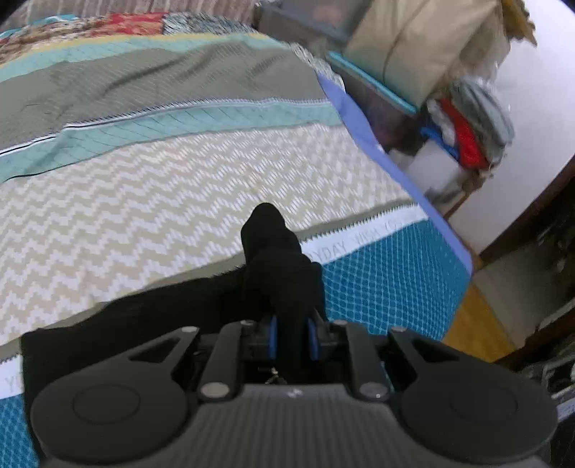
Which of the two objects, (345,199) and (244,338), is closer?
(244,338)

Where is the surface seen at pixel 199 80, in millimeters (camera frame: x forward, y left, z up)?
(458, 199, 350)

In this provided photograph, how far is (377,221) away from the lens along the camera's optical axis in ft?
1.468

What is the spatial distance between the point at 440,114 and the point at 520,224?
4.039 ft

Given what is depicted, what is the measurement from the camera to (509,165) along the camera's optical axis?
3.507 feet

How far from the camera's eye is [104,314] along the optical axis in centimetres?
20.3

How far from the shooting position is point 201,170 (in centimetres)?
38.1

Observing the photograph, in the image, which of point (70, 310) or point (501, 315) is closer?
point (70, 310)

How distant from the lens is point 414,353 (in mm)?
72

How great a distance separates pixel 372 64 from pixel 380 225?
0.528 m

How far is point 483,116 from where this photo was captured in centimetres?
45.0

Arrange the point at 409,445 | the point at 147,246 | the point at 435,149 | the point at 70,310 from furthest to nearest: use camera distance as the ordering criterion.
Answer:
the point at 435,149 → the point at 147,246 → the point at 70,310 → the point at 409,445

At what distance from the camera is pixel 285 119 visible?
554 mm

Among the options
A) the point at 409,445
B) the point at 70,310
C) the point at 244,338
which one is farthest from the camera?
the point at 70,310

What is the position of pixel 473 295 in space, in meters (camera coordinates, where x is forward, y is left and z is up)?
(1.347, -1.084, -0.292)

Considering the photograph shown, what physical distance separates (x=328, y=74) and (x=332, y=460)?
82.6 centimetres

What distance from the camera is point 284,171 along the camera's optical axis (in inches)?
17.51

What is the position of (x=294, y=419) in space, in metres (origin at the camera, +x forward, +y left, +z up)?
(0.051, 0.000, -0.038)

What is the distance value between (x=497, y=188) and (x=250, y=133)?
143.4 cm

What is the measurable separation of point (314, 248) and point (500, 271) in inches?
72.09

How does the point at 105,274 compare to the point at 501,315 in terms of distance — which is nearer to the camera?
the point at 105,274

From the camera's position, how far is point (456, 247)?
52.8cm
